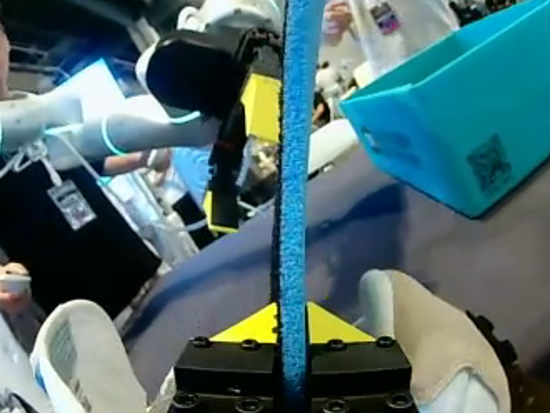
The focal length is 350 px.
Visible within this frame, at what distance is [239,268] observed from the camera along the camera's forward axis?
1.995 feet

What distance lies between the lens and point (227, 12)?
310 mm

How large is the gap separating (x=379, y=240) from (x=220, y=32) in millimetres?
281

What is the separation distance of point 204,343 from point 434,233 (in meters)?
0.299

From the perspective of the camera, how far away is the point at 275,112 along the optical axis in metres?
0.193

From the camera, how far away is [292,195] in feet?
0.245

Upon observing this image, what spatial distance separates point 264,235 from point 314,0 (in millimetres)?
647

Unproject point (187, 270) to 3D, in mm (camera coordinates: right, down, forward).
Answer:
(-210, 156, 819)

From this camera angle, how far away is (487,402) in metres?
0.087

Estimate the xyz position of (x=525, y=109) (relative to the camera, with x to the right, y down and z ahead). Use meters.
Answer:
(0.242, -0.090, 0.266)

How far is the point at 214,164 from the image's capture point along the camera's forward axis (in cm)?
30.0

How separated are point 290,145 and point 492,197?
0.973 ft

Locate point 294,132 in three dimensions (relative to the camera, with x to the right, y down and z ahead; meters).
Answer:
(0.004, -0.015, 0.071)

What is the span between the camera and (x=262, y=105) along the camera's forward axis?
0.626ft

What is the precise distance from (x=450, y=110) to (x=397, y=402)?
0.879 feet

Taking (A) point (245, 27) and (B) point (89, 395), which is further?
(A) point (245, 27)

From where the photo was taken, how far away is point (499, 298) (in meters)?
0.200

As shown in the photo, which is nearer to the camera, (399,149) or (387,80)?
(399,149)

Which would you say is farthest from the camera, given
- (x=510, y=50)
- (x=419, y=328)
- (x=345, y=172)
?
(x=345, y=172)

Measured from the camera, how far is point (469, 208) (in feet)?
0.979

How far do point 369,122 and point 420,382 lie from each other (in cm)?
42.8

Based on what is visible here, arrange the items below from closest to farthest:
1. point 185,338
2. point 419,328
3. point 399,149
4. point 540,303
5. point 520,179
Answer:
point 419,328
point 540,303
point 520,179
point 399,149
point 185,338
